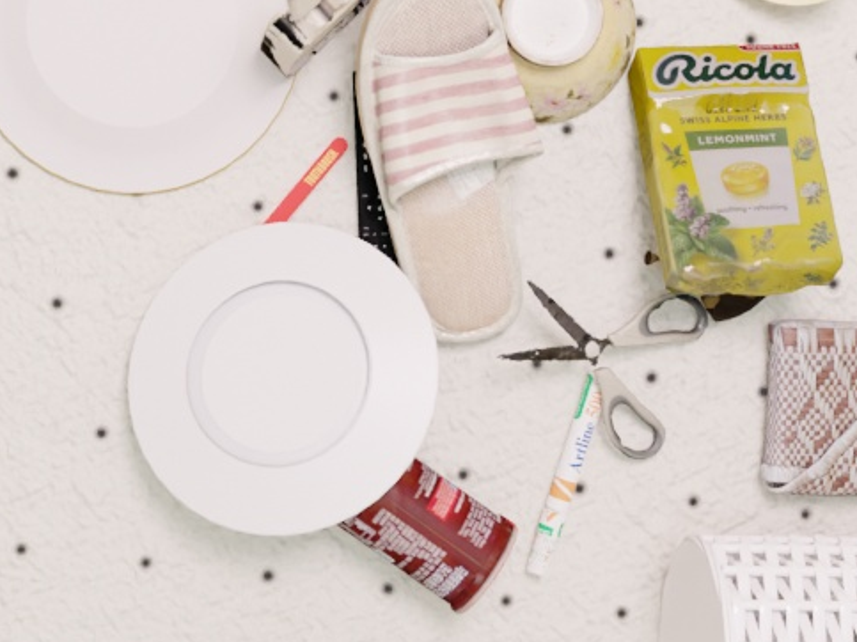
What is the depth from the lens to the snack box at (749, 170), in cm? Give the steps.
Opposite edges: (716, 45), (757, 297)
Real size across the view ≈ 17.5 cm
Apparent size = sqrt((757 - 716)^2 + (297 - 45)^2) = 255 px
Focal length ≈ 1630 px
Distance = focal length * real size / apparent size = 1630 * 17.5 / 255 = 111.9 cm
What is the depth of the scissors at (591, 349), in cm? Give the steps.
Opposite edges: (501, 356), (657, 417)
Real size across the view ≈ 11.6 cm
Apparent size = sqrt((657 - 501)^2 + (417 - 356)^2) = 168 px
Distance = focal length * real size / apparent size = 1630 * 11.6 / 168 = 112.5 cm
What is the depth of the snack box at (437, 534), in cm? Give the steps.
Opposite edges: (382, 496), (492, 576)
Real size across the view ≈ 9.2 cm
Apparent size = sqrt((492 - 382)^2 + (576 - 496)^2) = 136 px
Distance = focal length * real size / apparent size = 1630 * 9.2 / 136 = 110.3 cm
